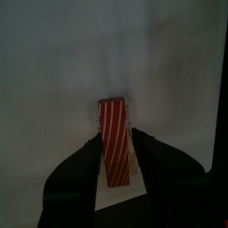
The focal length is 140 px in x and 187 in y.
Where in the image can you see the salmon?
(114, 125)

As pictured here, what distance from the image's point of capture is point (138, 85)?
12.7 cm
